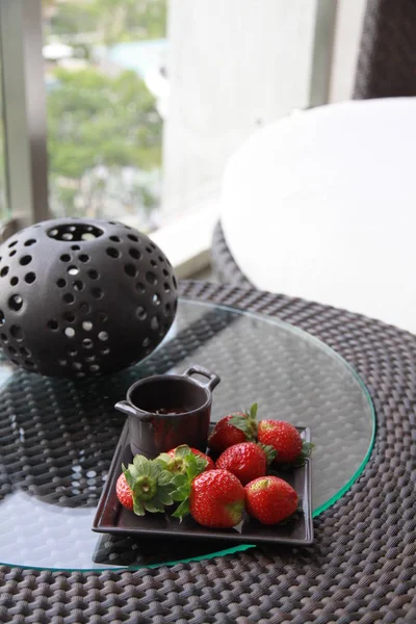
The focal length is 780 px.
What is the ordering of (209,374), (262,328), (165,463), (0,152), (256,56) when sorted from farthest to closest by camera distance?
(256,56) > (0,152) > (262,328) > (209,374) > (165,463)

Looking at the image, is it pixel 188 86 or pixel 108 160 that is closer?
pixel 188 86

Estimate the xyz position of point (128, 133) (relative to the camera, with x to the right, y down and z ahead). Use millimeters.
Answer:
(-415, -931, 4090)

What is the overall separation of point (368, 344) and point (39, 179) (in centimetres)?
103

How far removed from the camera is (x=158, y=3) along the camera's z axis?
344cm

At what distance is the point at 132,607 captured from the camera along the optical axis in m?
0.64

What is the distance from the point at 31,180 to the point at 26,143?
9 centimetres

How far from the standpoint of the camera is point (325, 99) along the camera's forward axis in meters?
3.01

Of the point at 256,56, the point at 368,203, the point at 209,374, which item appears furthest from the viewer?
the point at 256,56

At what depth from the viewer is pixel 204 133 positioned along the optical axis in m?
3.08

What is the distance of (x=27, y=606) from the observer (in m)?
0.64

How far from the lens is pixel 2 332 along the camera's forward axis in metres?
0.90

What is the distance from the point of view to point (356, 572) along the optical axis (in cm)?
69

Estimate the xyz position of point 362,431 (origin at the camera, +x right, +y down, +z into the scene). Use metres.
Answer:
(0.18, 0.14, 0.91)

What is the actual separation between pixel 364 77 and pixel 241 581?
177 centimetres

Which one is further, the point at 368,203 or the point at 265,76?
the point at 265,76

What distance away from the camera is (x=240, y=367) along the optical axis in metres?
1.05

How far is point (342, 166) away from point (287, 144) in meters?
0.15

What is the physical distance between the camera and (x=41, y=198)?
1.86m

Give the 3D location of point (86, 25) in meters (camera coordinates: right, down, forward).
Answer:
(-0.55, -1.30, 3.55)

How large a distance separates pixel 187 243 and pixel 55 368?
156 cm

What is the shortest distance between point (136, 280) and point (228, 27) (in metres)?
2.22

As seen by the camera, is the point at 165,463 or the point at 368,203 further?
the point at 368,203
